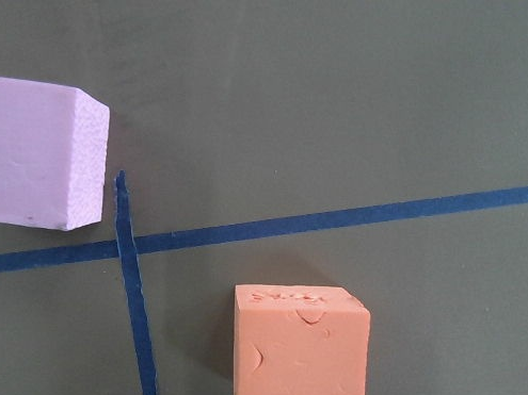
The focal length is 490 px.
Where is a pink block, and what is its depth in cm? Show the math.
Pixel: (14, 148)
Edge pixels: (1, 221), (19, 80)
Size in the image = sqrt((19 - 1)^2 + (221 - 80)^2) = 142 px
Real size: about 5.8 cm
Depth = focal length * real size / size in the image = 490 * 5.8 / 142 = 20.0 cm
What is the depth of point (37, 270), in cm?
27.0
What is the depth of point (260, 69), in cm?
26.5
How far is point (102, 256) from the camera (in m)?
0.272
